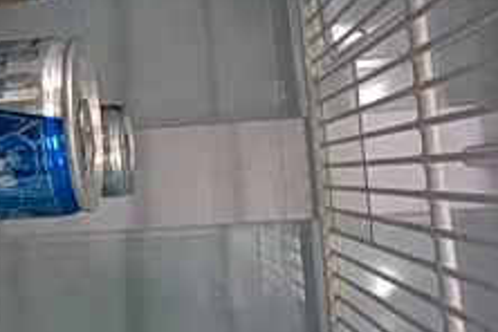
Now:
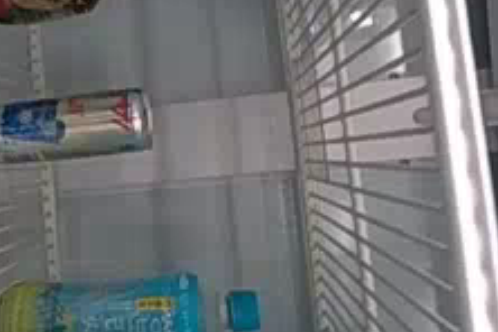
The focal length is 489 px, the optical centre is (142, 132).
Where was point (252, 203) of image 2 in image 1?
[254, 260]
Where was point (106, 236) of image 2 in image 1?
[62, 299]
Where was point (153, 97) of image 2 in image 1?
[134, 119]
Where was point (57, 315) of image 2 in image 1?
out of view
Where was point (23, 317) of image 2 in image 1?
out of view
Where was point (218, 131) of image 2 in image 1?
[215, 166]
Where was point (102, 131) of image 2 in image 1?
hidden
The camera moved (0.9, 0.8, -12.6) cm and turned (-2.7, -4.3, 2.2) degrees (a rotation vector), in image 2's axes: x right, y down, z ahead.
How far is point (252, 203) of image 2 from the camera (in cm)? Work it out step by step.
Same point in image 1: (254, 260)
Lens distortion: small
With the camera's turn undone = (254, 260) rotated by (2.7, 4.3, -2.2) degrees = (296, 233)
Disparity in x = 296 - 252 = 44 px
Pixels from centre = 296 - 142 = 154 px
Depth = (focal length * move right - pixels from centre * move ahead) / disparity = (489 * 0.9 - 154 * (-12.6)) / 44 = (440.1 - (-1940.4)) / 44 = 2380.5 / 44 = 54.1 cm
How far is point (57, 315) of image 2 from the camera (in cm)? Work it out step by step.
Same point in image 1: out of view, so can't triangulate
Depth by eye ~ 37.4 cm
